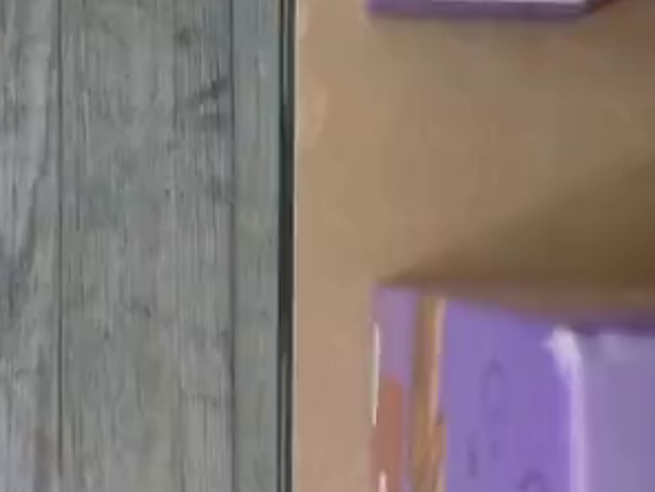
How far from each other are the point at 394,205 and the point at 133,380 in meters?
0.10

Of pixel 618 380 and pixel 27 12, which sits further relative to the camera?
pixel 27 12

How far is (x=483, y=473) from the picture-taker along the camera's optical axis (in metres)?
0.15

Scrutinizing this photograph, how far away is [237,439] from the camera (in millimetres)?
366

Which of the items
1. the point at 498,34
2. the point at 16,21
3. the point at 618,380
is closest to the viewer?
the point at 618,380

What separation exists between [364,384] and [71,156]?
117mm

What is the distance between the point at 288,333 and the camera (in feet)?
0.99

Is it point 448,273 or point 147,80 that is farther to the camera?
point 147,80

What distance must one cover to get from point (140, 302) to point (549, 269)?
0.12m

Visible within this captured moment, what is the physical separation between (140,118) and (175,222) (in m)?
0.03

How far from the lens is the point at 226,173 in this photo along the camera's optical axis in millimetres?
366

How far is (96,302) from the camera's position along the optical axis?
0.36 metres

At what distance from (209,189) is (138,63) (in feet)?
0.13

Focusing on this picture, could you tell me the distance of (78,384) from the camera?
1.193 ft

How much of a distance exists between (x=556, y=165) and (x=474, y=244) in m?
0.03

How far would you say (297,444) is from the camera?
30.1 centimetres

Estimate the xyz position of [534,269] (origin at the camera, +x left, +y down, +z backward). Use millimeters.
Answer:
(-47, 5, -300)

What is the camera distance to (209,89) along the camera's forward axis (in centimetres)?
36.6

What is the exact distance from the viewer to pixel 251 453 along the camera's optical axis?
0.37 m

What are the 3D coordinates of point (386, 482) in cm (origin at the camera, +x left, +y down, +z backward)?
(-1.1, 4.6, -26.1)

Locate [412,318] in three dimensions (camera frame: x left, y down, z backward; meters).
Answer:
(-0.014, 0.012, -0.214)

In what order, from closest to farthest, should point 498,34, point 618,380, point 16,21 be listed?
point 618,380, point 498,34, point 16,21

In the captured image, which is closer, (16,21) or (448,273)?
(448,273)
